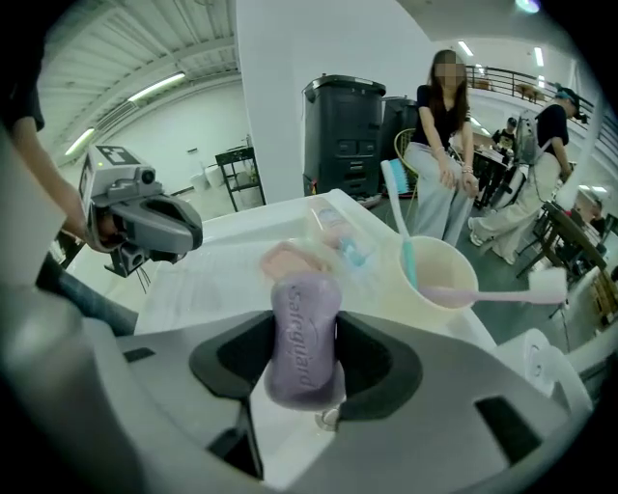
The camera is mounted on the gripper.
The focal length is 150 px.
Estimate the camera's range to the pink soap dish at (288, 260). No need to be exact. Reply in plain English. 31 centimetres or so.
How far back from pixel (369, 257) is pixel (332, 254) along the optical axis? No need to be exact. Reply in plain English. Looks like 7 centimetres.
Tell which is farther away: pixel (237, 261) or pixel (262, 159). Reply in plain English. That's pixel (262, 159).
the camera and pixel (331, 139) more than 120 centimetres apart? nope
Please tell me the depth of pixel (443, 234) as seen from the camera. No need to be exact. Reply in plain English. 67 centimetres.
Checking: how far is pixel (280, 210) from my camera right now? No need to be exact. Reply in plain English. That's 37 centimetres.
